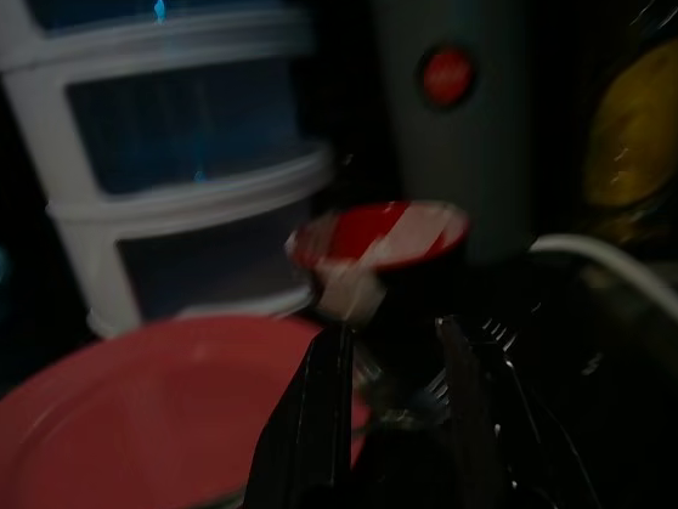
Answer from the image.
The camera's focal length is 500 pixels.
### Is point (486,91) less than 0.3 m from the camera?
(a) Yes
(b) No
b

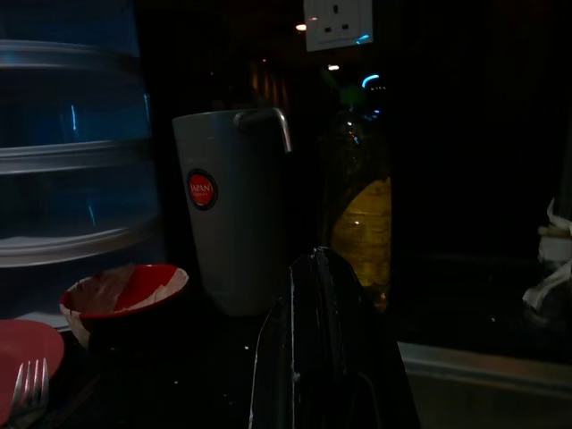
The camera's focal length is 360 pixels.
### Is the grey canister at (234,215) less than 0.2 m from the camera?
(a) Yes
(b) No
b

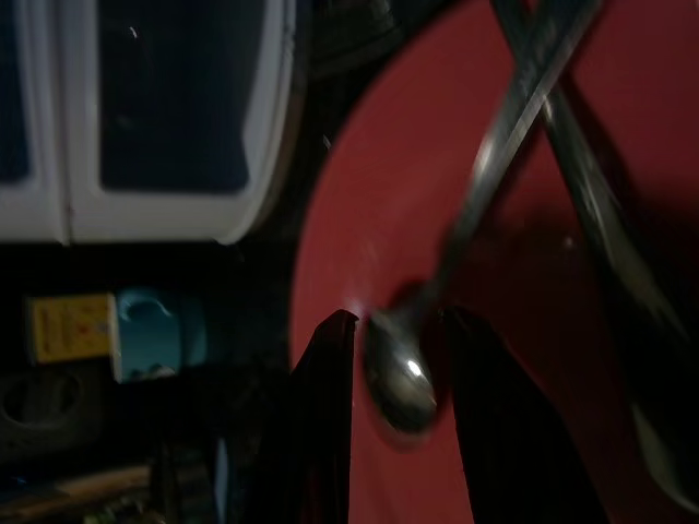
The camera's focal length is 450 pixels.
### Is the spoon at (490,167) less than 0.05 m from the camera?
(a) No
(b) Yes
a

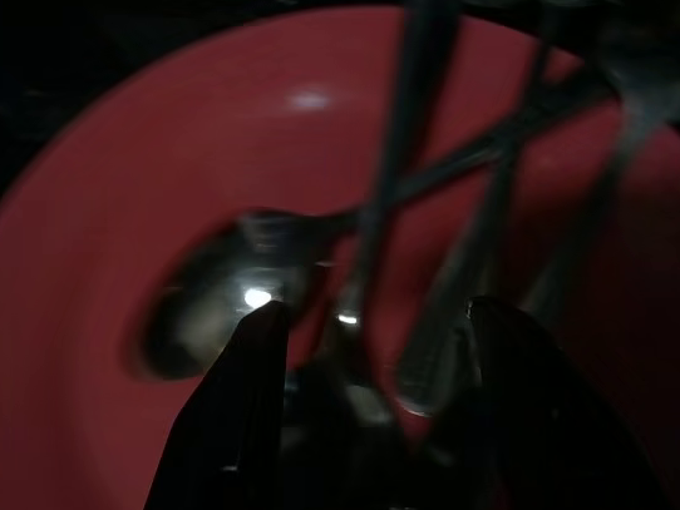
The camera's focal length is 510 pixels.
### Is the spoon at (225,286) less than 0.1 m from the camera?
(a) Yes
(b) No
b

